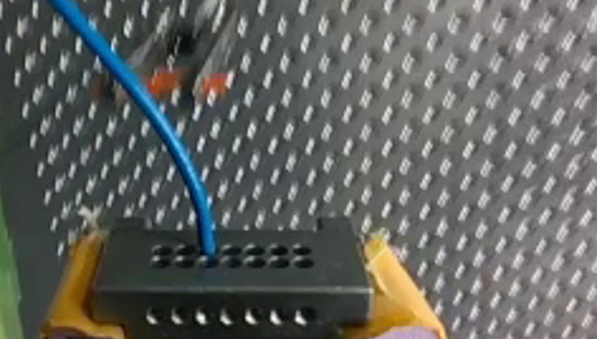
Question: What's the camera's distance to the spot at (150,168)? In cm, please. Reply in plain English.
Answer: Seen from the camera, the spot at (150,168) lies at a depth of 42.8 centimetres.

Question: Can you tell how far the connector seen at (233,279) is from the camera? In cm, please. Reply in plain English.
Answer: The range from the camera to the connector seen at (233,279) is 11.3 centimetres.

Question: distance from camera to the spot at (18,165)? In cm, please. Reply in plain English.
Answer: The spot at (18,165) is at a depth of 43.7 centimetres.

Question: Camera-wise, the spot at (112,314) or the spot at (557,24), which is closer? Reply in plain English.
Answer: In the comparison between the spot at (112,314) and the spot at (557,24), the closer to the camera is the spot at (112,314).

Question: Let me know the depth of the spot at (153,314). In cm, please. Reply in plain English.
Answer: The range from the camera to the spot at (153,314) is 11.2 centimetres.

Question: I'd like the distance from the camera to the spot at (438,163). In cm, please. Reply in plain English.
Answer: The distance between the lens and the spot at (438,163) is 40.6 centimetres.

